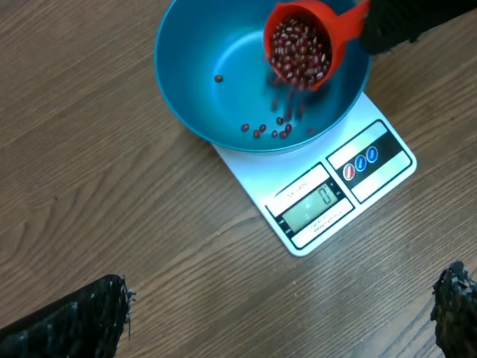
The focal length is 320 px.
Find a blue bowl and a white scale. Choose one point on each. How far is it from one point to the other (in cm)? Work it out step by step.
Blue bowl: pixel (209, 44), depth ≈ 30.1 cm
White scale: pixel (313, 185), depth ≈ 30.7 cm
Difference in the image plane ≈ 16.4 cm
Depth difference = 30.7 - 30.1 = 0.6 cm
Straight-line distance = √(difference in the image plane² + depth difference²) = √(16.4² + 0.6²) = 16.4 cm
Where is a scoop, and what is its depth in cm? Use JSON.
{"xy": [344, 26], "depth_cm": 21.4}
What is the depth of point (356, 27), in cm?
21.3
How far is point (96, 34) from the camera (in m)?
0.373
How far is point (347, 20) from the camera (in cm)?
21.2
